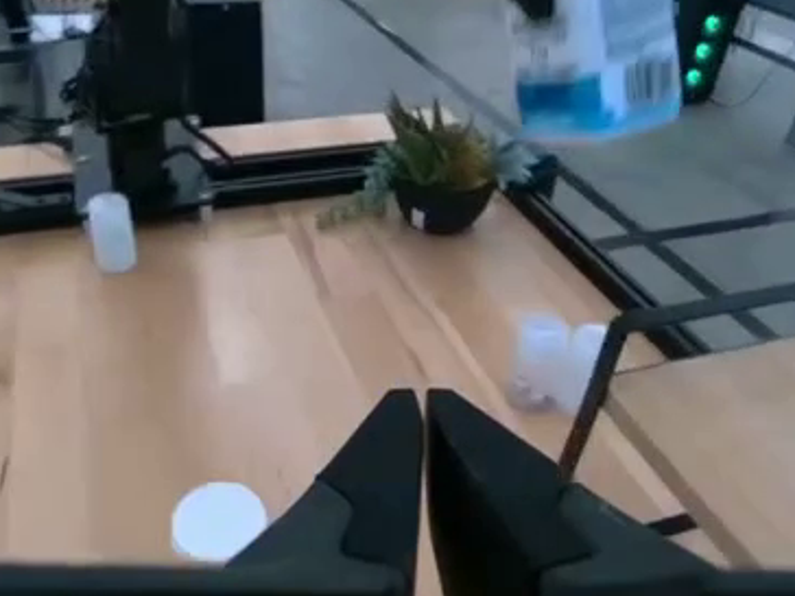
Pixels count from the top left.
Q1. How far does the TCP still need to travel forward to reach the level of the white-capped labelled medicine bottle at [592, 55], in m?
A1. That'd be 0.128m.

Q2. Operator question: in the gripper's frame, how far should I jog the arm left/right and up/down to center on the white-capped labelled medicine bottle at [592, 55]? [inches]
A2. It's 2.5in to the right and 2.1in up.

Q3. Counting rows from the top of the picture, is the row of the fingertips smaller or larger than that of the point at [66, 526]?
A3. The row number is smaller for the fingertips.

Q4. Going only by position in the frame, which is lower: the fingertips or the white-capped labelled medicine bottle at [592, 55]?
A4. In the frame, the fingertips appear lower than the white-capped labelled medicine bottle at [592, 55].

